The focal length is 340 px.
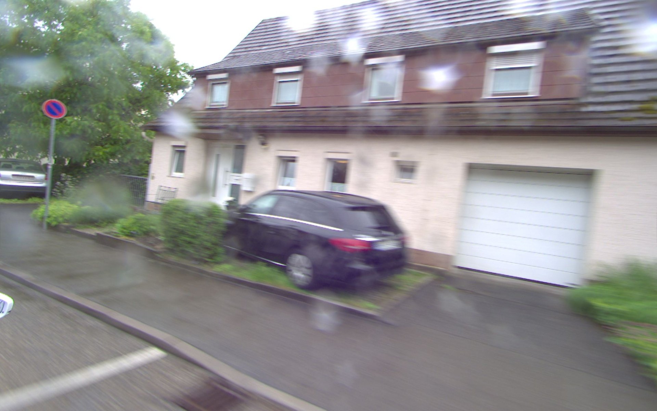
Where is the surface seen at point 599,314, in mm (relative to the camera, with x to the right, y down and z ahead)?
(3979, 1418, 4990)

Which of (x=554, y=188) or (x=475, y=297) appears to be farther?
(x=554, y=188)

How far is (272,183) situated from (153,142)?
835 cm

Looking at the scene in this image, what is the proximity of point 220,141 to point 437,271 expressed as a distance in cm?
741

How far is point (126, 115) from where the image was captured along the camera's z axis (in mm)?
16383

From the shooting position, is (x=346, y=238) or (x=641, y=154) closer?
(x=346, y=238)

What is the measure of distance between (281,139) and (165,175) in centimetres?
505

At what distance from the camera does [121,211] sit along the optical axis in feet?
29.5

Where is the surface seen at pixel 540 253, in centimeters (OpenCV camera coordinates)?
(421, 75, 676)

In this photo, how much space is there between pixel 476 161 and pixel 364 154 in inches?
99.0

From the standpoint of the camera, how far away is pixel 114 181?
523 inches

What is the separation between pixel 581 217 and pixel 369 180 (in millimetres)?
4264

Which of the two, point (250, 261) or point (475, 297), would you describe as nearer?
point (475, 297)

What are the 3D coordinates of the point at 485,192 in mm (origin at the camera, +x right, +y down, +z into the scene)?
(3342, -459, 7251)

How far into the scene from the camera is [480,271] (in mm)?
7207

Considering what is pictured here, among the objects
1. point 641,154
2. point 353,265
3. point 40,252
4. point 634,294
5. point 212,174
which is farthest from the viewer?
point 212,174

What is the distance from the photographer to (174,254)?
654 centimetres

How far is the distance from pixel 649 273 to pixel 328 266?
17.4 ft

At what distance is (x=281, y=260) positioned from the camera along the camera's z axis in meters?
5.55

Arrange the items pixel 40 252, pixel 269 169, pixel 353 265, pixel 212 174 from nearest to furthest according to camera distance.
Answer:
pixel 353 265 → pixel 40 252 → pixel 269 169 → pixel 212 174

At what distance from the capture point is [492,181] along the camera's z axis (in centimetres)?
719

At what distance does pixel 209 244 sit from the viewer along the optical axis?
605cm

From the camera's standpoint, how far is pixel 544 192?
6745mm
